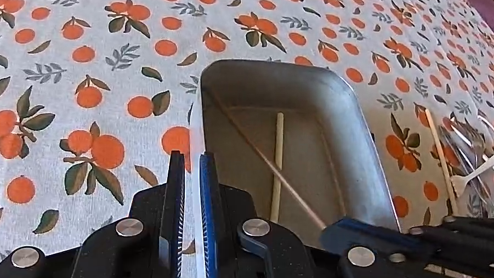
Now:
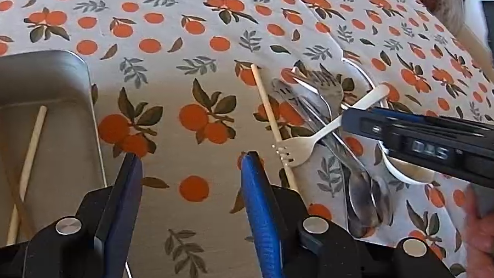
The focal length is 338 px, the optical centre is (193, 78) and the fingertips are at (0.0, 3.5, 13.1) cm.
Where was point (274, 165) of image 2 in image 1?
[443, 195]
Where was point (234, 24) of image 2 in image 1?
[409, 69]
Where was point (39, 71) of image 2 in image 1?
[297, 83]
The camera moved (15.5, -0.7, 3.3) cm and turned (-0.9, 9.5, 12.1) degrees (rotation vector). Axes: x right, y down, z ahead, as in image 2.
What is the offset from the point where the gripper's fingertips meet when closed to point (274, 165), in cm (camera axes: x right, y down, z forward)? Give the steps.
Same point in image 1: (443, 195)
Lens distortion: too large to triangulate
Depth by eye ~ 25.3 cm
Right of the camera ~ 6.4 cm
Down from the camera ~ 6.9 cm
From the fingertips = (right, down, depth) - fingertips = (6.4, 6.9, 25.3) - (0.0, 3.5, 13.1) = (6.4, 3.4, 12.2) cm
Between the fingers? no
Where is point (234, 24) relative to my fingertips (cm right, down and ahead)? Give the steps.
Same point in image 1: (409, 69)
Lens distortion: too large to triangulate
Depth by eye ~ 37.1 cm
Right of the camera ~ 4.7 cm
Down from the camera ~ -6.0 cm
From the fingertips = (right, down, depth) - fingertips = (4.7, -6.0, 37.1) - (0.0, 3.5, 13.1) = (4.7, -9.5, 24.0) cm
Between the fingers? no
